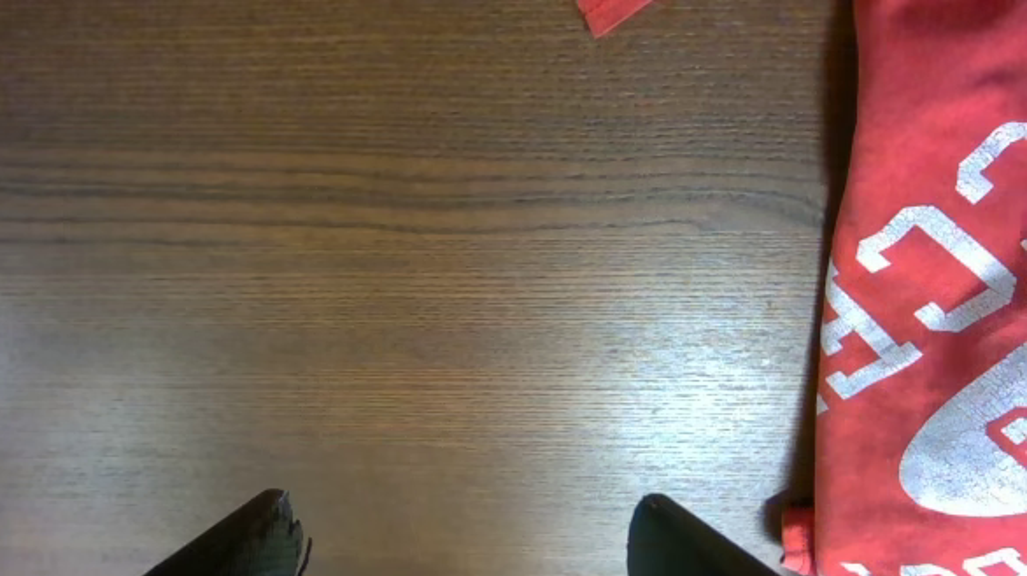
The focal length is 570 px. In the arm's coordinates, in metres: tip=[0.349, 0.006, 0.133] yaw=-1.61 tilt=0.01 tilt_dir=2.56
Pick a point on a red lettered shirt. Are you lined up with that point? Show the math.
Red lettered shirt: at (919, 533)
Going straight down, the gripper lands at: (465, 250)
Offset right in the image ≈ 0.185 m
Offset up in the image ≈ -0.107 m
Image right, in the arm's axes = (cos(yaw), sin(yaw)) = (cos(-1.61), sin(-1.61)) = (-0.039, -0.999)
Image up, in the arm's axes = (-sin(yaw), cos(yaw)) = (0.999, -0.039)
Move = offset right × image right + offset up × image up = 0.185 × (-0.039, -0.999) + (-0.107) × (0.999, -0.039) = (-0.114, -0.181) m
Goal = tip + move = (0.349, 0.006) + (-0.114, -0.181) = (0.235, -0.175) m
Length of the move = √((-0.114)² + (-0.181)²) = 0.214 m
Lined up (within 0.02 m)? 0.214 ≥ 0.02, so no
